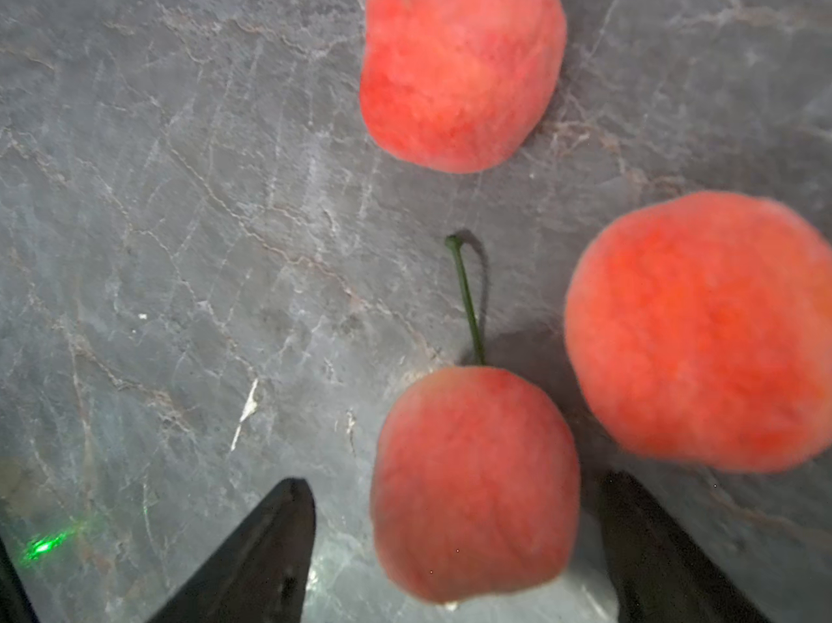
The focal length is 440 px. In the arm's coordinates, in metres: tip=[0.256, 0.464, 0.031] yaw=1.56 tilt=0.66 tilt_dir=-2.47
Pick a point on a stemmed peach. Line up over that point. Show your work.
Stemmed peach: pixel (473, 483)
Going straight down, the gripper lands at: (450, 498)
Gap right in the image ≈ 0.013 m
Gap up in the image ≈ 0.013 m
Image right, in the arm's axes = (cos(yaw), sin(yaw)) = (cos(1.56), sin(1.56)) = (0.011, 1.000)
Image up, in the arm's axes = (-sin(yaw), cos(yaw)) = (-1.000, 0.011)
Move = gap right · image right + gap up · image up = 0.013 · (0.011, 1.000) + 0.013 · (-1.000, 0.011) = (-0.013, 0.013) m
New position = tip + move = (0.256, 0.464) + (-0.013, 0.013) = (0.243, 0.477) m
Length of the move = √((-0.013)² + 0.013²) = 0.018 m
Lined up before the move (within 0.02 m)? 0.018 < 0.02, so yes
